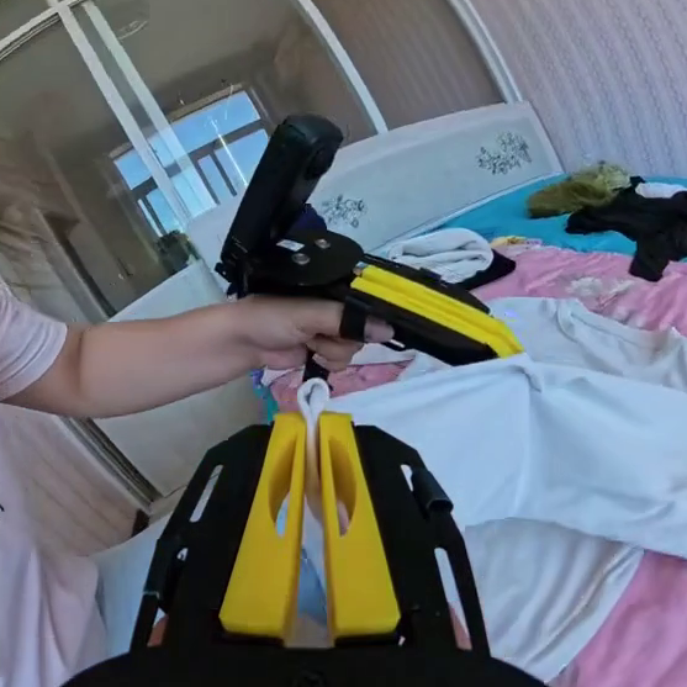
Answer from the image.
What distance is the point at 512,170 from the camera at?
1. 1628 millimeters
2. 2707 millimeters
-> 1
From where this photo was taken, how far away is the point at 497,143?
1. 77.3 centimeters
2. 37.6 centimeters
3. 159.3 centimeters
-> 3
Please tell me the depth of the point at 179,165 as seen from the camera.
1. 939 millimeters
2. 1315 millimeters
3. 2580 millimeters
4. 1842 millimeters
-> 2
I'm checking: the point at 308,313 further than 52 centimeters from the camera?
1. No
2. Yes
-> 1
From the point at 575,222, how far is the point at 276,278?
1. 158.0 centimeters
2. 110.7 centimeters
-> 2
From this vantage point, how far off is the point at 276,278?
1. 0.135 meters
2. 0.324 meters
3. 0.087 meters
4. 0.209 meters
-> 4
